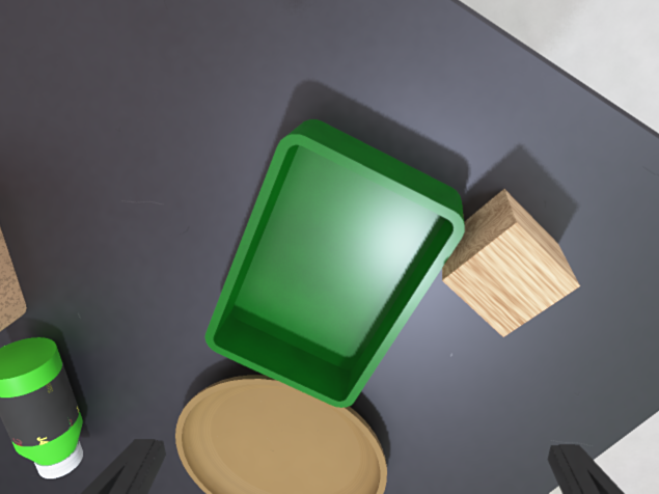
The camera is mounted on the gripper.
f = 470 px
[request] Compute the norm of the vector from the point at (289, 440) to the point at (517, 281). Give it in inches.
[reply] about 8.6 inches
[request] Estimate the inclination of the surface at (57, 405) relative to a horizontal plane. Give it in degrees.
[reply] about 78°
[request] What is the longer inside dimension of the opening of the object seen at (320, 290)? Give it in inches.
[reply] about 5.2 inches
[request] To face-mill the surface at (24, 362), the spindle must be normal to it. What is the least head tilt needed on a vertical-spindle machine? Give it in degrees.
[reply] about 90°
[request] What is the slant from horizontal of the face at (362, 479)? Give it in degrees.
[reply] about 24°
